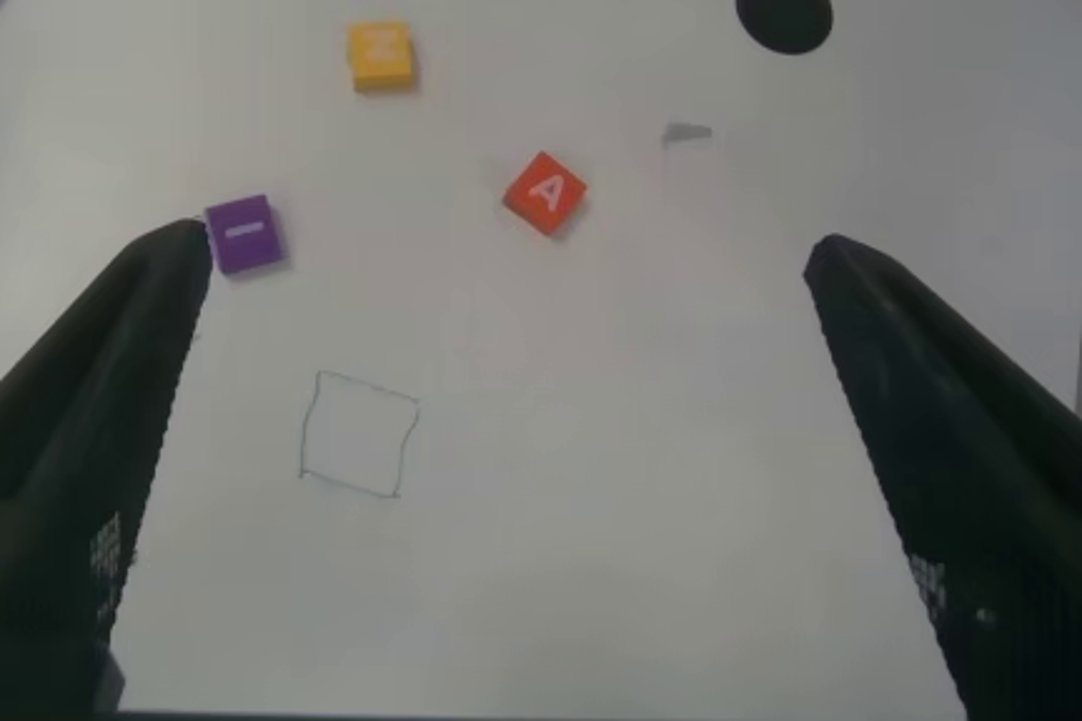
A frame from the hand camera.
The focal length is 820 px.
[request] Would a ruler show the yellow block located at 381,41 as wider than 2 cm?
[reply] yes
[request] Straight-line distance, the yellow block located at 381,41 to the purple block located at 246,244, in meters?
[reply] The segment joining the yellow block located at 381,41 and the purple block located at 246,244 has a length of 0.123 m.
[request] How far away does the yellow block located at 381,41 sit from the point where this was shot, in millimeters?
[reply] The yellow block located at 381,41 appears at a camera distance of 407 mm.
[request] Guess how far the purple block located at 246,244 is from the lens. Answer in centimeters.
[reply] The z-distance from the camera to the purple block located at 246,244 is 37.8 cm.
